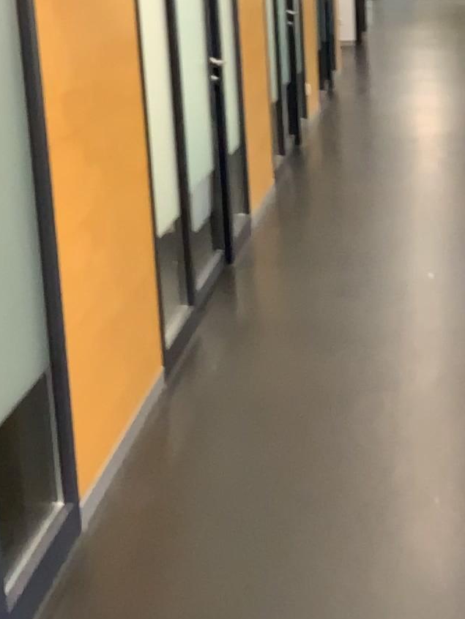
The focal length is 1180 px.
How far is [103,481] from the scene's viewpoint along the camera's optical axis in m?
3.54

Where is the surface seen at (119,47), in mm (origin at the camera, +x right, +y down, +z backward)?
(-335, -773, -3440)

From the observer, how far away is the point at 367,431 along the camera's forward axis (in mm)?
3866

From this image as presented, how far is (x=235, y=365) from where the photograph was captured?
4.55 metres

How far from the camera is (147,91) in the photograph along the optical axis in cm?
426

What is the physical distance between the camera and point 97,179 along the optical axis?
133 inches

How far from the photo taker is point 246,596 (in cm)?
302

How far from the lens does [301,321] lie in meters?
4.97

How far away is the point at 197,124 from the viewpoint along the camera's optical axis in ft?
15.9

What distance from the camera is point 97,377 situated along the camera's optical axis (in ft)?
11.2

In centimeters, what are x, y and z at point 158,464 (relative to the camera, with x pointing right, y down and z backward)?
(-23, 48, -377)
